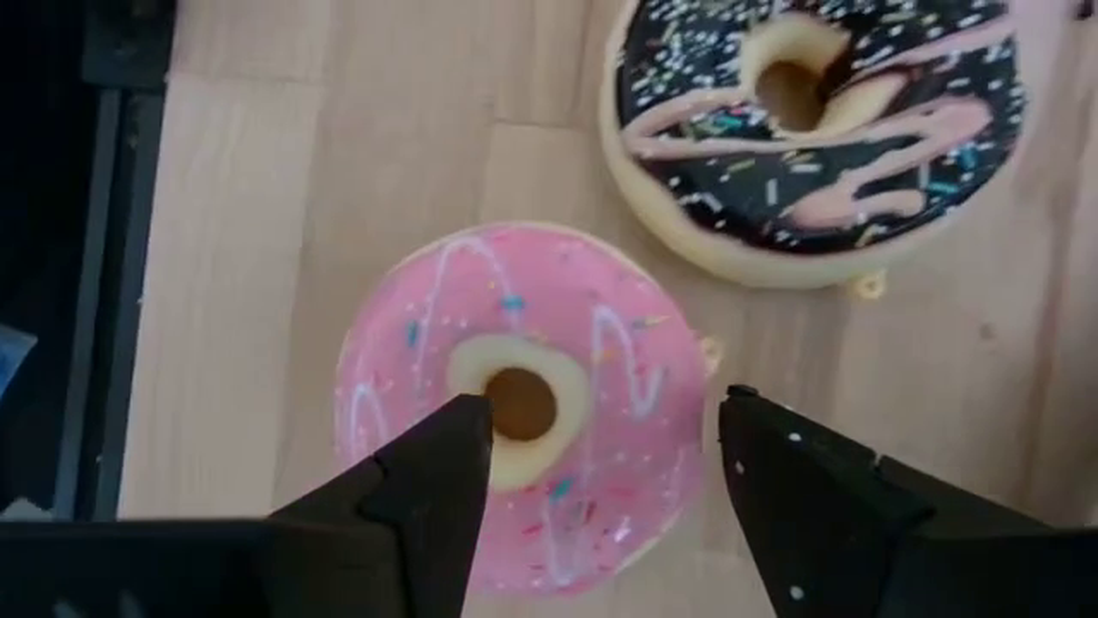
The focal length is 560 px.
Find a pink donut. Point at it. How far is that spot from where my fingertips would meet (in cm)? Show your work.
Where the fingertips would meet: at (606, 407), depth ≈ 10.9 cm
Pink donut: at (520, 297), depth ≈ 10.7 cm
Forward = object depth - fingertip depth = 10.7 - 10.9 = -0.2 cm
Right of the fingertips ≈ -1.7 cm
Down from the fingertips ≈ -2.1 cm
Distance = √(forward² + right² + down²) = √((-0.2)² + (-1.7)² + (-2.1)²) = 2.7 cm
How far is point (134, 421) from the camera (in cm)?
14.5
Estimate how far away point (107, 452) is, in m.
0.15
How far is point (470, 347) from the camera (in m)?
0.11
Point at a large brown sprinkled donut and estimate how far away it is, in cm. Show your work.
Location: (791, 177)
Edge pixels: (604, 143), (1014, 143)
Span in pixels = 1014 - 604 = 410 px
Actual span ≈ 7.5 cm
Depth = focal length × actual span / span in pixels = 560 × 7.5 / 410 = 10.2 cm
